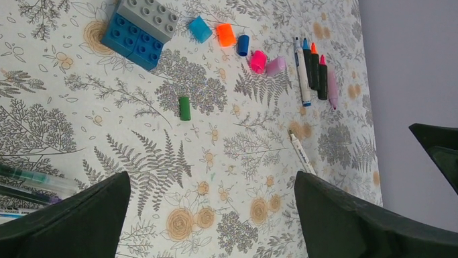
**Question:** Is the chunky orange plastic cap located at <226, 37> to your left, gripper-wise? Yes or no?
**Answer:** No

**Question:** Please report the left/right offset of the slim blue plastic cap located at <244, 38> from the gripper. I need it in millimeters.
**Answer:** Maybe 45 mm right.

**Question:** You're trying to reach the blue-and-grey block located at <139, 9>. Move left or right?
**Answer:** Pretty sure it's left.

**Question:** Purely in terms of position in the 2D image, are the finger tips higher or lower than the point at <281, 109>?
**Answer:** In the 2D image, the finger tips appear lower than the point at <281, 109>.

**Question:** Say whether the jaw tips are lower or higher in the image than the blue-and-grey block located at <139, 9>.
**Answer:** In the image, the jaw tips appear lower than the blue-and-grey block located at <139, 9>.

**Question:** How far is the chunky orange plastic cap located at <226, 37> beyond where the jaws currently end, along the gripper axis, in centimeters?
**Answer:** Looks like 32.2 cm.

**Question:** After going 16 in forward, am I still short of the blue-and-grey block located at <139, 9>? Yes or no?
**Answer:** No

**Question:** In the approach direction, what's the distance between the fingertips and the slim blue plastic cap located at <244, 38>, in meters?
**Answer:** I'd say 0.342 m.

